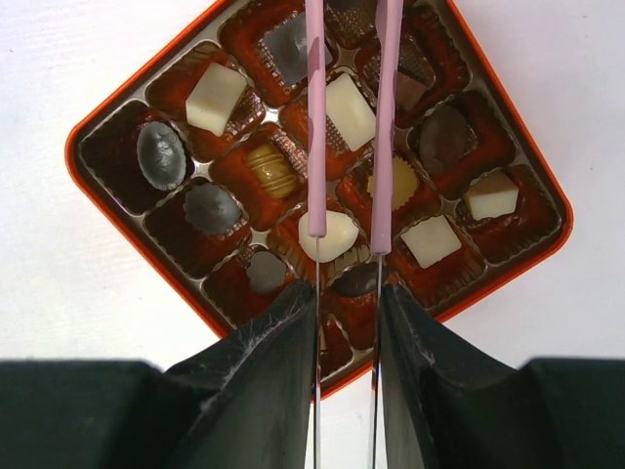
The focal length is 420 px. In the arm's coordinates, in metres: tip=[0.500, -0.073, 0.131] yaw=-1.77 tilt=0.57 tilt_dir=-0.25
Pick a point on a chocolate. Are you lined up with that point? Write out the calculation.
Chocolate: at (442, 137)
Going straight down, the gripper lands at: (345, 214)
Offset right in the picture ≈ 0.051 m
Offset up in the picture ≈ 0.044 m
Picture right, in the arm's axes = (cos(yaw), sin(yaw)) = (cos(-1.77), sin(-1.77)) = (-0.198, -0.980)
Picture up, in the arm's axes = (-sin(yaw), cos(yaw)) = (0.980, -0.198)
Move = offset right × picture right + offset up × picture up = 0.051 × (-0.198, -0.980) + 0.044 × (0.980, -0.198) = (0.033, -0.059) m
Goal = tip + move = (0.500, -0.073) + (0.033, -0.059) = (0.533, -0.132) m
Length of the move = √(0.033² + (-0.059)²) = 0.068 m
Lined up (within 0.02 m)? 0.068 ≥ 0.02, so no
